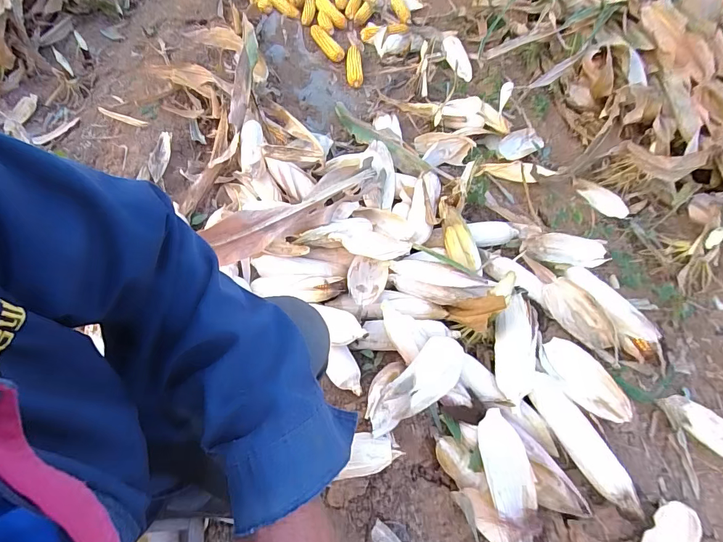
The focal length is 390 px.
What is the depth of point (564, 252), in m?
0.891
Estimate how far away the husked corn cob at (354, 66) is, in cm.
145.0
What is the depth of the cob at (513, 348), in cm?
77.4
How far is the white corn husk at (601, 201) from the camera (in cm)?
106.2
